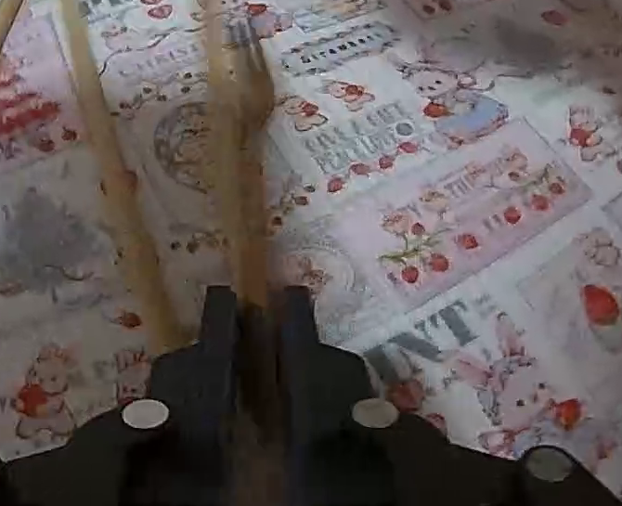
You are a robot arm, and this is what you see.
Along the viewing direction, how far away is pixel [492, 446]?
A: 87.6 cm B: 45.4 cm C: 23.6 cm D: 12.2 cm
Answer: D
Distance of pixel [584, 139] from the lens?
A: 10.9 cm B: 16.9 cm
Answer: B
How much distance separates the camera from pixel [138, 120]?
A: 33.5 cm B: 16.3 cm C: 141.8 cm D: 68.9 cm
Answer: B
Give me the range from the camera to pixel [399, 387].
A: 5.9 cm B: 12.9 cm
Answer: B
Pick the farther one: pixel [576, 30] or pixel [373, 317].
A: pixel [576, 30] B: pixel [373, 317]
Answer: A
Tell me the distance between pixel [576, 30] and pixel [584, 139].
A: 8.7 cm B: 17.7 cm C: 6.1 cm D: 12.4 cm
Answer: C
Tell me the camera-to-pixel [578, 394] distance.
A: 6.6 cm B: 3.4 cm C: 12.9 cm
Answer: C
